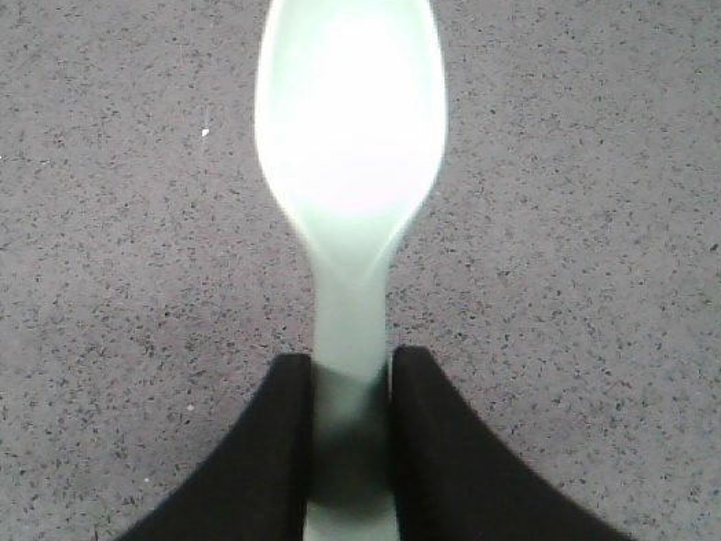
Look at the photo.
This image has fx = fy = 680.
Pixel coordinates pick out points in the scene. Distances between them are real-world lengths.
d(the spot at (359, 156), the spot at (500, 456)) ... 2.0 inches
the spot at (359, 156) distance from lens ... 4.4 inches
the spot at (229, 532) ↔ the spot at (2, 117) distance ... 15.2 inches
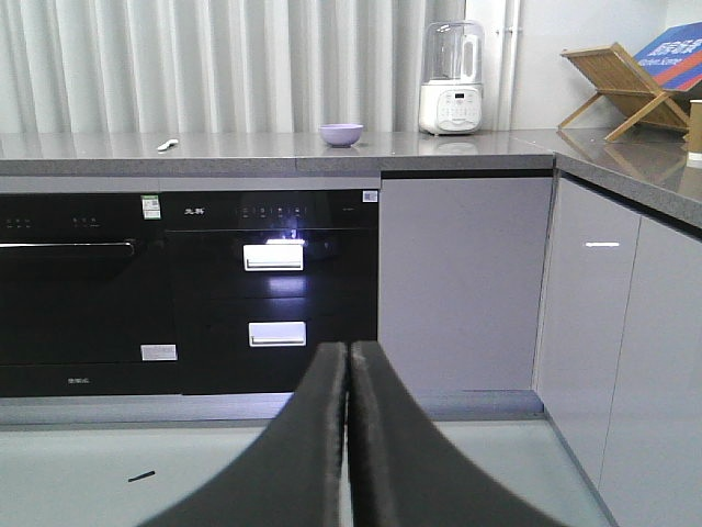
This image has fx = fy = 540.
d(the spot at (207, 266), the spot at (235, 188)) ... 9.4 inches
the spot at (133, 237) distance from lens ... 58.4 inches
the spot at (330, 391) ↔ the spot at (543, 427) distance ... 67.5 inches
